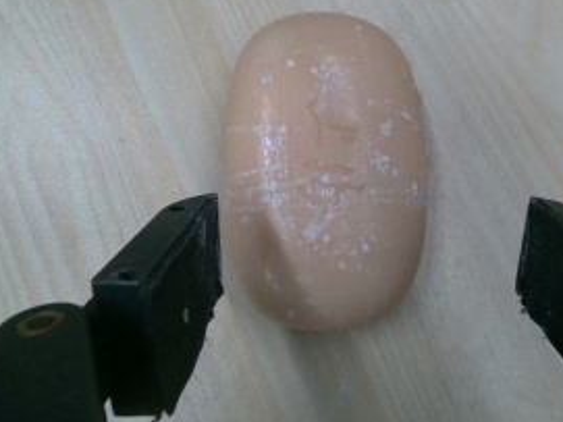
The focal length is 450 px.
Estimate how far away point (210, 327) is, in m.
0.137
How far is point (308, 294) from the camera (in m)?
0.117
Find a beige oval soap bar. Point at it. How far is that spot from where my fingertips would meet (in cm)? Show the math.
Where the fingertips would meet: at (361, 215), depth ≈ 11.2 cm
Beige oval soap bar: at (325, 150), depth ≈ 12.0 cm
Ahead = object depth - fingertip depth = 12.0 - 11.2 = 0.8 cm
Right of the fingertips ≈ -0.9 cm
Down from the fingertips ≈ -1.7 cm
Total distance = √(ahead² + right² + down²) = √(0.8² + (-0.9)² + (-1.7)²) = 2.1 cm
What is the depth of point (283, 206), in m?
0.117
